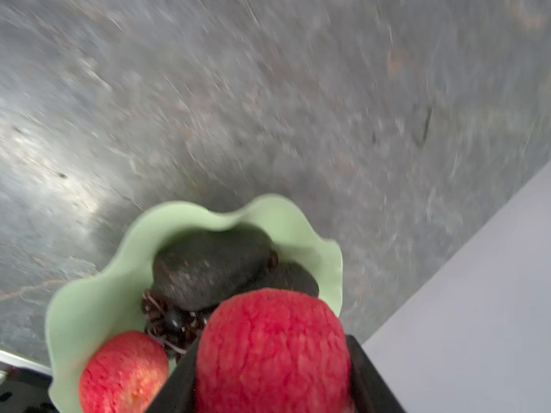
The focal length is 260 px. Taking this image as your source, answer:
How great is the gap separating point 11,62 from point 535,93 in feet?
1.756

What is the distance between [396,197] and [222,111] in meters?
0.223

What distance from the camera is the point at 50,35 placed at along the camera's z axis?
0.493 feet

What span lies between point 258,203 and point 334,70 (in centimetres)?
13.6

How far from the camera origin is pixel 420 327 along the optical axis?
0.401 m

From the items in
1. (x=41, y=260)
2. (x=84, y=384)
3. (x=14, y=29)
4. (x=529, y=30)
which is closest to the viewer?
(x=14, y=29)

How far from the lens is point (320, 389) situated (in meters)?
0.066

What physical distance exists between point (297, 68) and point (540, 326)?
439 millimetres

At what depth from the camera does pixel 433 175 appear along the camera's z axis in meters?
0.325

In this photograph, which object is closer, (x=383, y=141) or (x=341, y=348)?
(x=341, y=348)

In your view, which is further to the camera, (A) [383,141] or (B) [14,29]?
(A) [383,141]

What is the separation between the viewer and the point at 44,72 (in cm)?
15.5

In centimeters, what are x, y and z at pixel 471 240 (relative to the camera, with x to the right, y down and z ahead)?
(31.3, 5.1, 42.0)

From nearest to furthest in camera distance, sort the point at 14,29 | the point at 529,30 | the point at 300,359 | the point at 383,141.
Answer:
the point at 300,359
the point at 14,29
the point at 383,141
the point at 529,30

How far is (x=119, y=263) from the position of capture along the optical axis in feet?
0.497

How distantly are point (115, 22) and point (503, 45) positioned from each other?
0.383 m

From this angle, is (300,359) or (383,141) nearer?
(300,359)

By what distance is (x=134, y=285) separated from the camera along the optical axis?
205 millimetres

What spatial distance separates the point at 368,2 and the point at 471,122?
200 millimetres

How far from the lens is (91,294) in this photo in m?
0.163

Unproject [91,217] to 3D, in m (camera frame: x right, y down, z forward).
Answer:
(-0.138, 0.007, 0.194)

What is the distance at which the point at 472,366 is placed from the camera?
355 millimetres

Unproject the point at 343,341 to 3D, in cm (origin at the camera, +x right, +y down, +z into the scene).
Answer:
(2.0, 3.7, 7.7)
